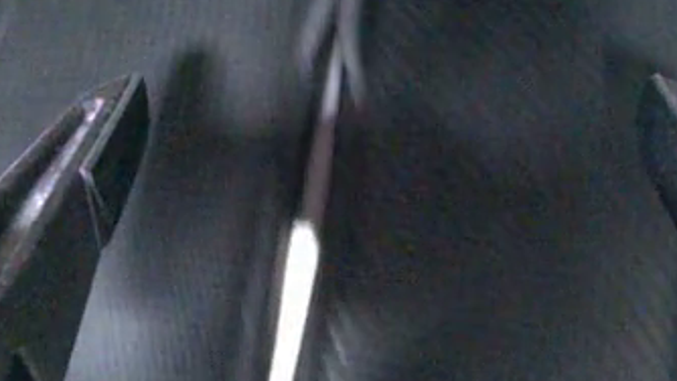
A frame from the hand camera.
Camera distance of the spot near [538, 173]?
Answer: 126 mm
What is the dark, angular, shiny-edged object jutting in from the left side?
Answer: a gripper finger
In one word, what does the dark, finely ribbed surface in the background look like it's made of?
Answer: fabric
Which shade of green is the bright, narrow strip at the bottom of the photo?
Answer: It's white, not green
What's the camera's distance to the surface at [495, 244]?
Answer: 125 mm
